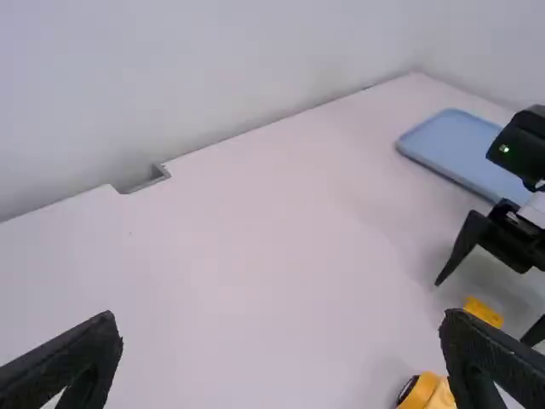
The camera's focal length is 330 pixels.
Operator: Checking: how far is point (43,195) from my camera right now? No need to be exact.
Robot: about 366 mm
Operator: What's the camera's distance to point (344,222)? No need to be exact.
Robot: about 401 mm
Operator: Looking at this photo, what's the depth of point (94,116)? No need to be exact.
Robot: about 363 mm
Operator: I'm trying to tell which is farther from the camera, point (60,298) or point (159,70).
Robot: point (159,70)
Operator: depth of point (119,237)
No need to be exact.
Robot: about 335 mm
